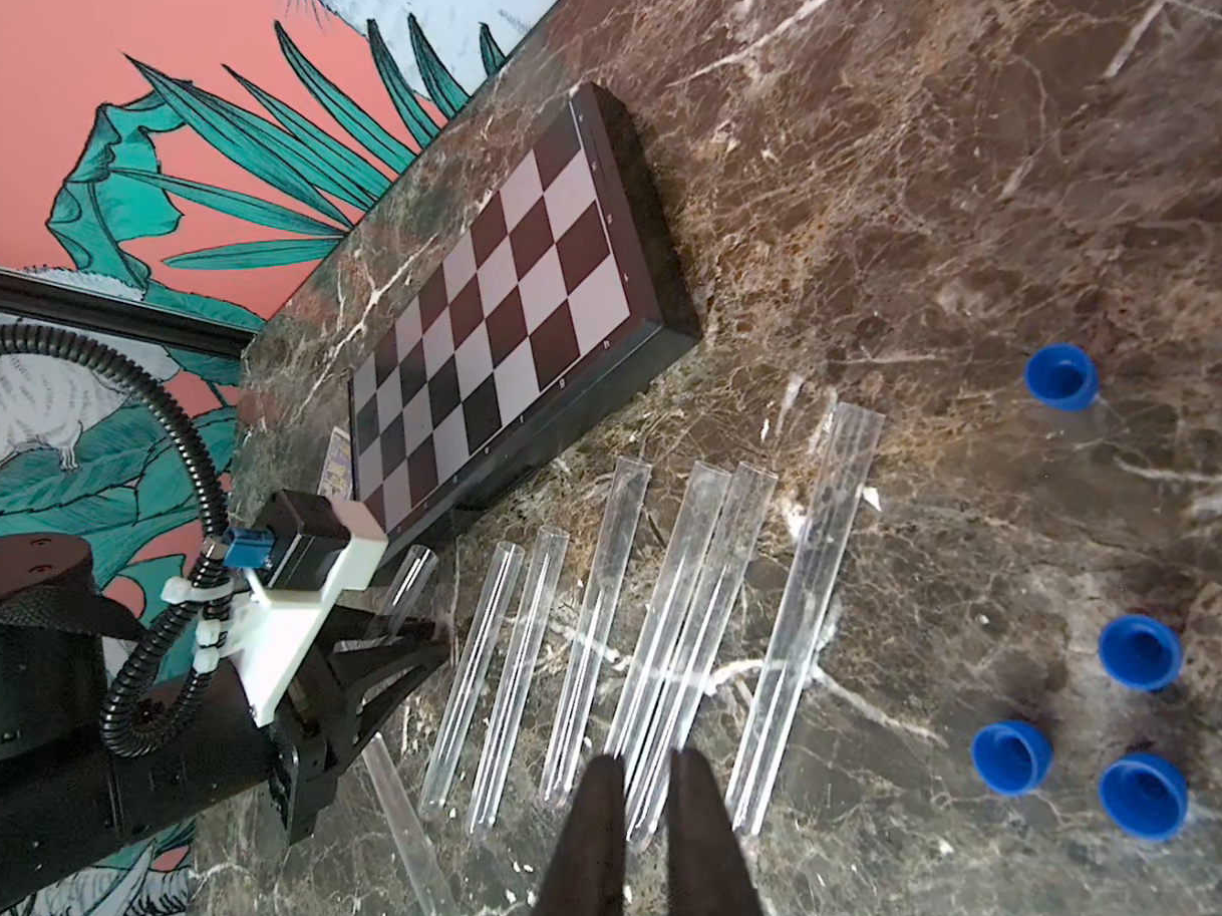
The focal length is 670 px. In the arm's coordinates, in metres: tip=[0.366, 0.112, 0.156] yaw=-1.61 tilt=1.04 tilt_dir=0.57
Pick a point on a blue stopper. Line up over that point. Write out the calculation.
Blue stopper: pixel (1143, 786)
Spot straight below the gripper: (994, 715)
Offset right in the picture ~ 0.034 m
Offset up in the picture ~ -0.012 m
Picture right, in the arm's axes = (cos(yaw), sin(yaw)) = (cos(-1.61), sin(-1.61)) = (-0.039, -0.999)
Picture up, in the arm's axes = (-sin(yaw), cos(yaw)) = (0.999, -0.039)
Move = offset right * picture right + offset up * picture up = 0.034 * (-0.039, -0.999) + (-0.012) * (0.999, -0.039) = (-0.013, -0.033) m
Goal = tip + move = (0.366, 0.112) + (-0.013, -0.033) = (0.353, 0.079) m
Distance to move = sqrt((-0.013)**2 + (-0.033)**2) = 0.035 m
Already lined up (within 0.02 m)? 0.035 >= 0.02, so no
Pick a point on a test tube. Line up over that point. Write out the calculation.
Test tube: pixel (628, 480)
Spot straight below the gripper: (994, 715)
Offset right in the picture ~ -0.144 m
Offset up in the picture ~ 0.084 m
Picture right, in the arm's axes = (cos(yaw), sin(yaw)) = (cos(-1.61), sin(-1.61)) = (-0.039, -0.999)
Picture up, in the arm's axes = (-sin(yaw), cos(yaw)) = (0.999, -0.039)
Move = offset right * picture right + offset up * picture up = -0.144 * (-0.039, -0.999) + 0.084 * (0.999, -0.039) = (0.090, 0.141) m
Goal = tip + move = (0.366, 0.112) + (0.090, 0.141) = (0.456, 0.253) m
Distance to move = sqrt(0.090**2 + 0.141**2) = 0.167 m
Already lined up (within 0.02 m)? 0.167 >= 0.02, so no
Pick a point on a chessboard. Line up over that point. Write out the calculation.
Chessboard: pixel (548, 317)
Spot straight below the gripper: (994, 715)
Offset right in the picture ~ -0.167 m
Offset up in the picture ~ 0.158 m
Picture right, in the arm's axes = (cos(yaw), sin(yaw)) = (cos(-1.61), sin(-1.61)) = (-0.039, -0.999)
Picture up, in the arm's axes = (-sin(yaw), cos(yaw)) = (0.999, -0.039)
Move = offset right * picture right + offset up * picture up = -0.167 * (-0.039, -0.999) + 0.158 * (0.999, -0.039) = (0.164, 0.161) m
Goal = tip + move = (0.366, 0.112) + (0.164, 0.161) = (0.530, 0.273) m
Distance to move = sqrt(0.164**2 + 0.161**2) = 0.230 m
Already lined up (within 0.02 m)? 0.230 >= 0.02, so no
